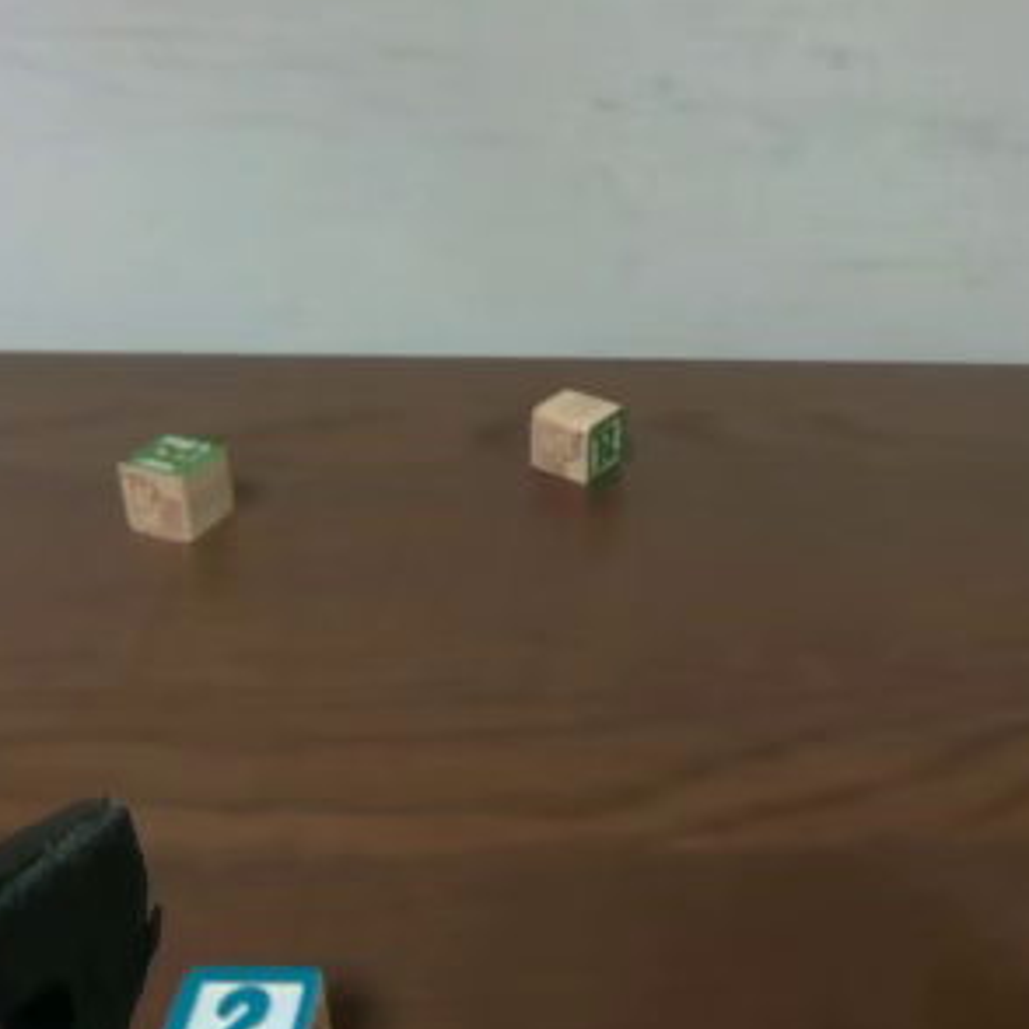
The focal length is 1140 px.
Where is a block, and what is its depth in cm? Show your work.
Position in the image: (176, 477)
Edges: (176, 435), (176, 540)
Apparent span = 540 − 435 = 105 px
True span ≈ 4.1 cm
Depth = focal length × true span / apparent span = 1140 × 4.1 / 105 = 44.5 cm
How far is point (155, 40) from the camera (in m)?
0.563
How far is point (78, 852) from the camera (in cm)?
8.6
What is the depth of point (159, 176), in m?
0.594
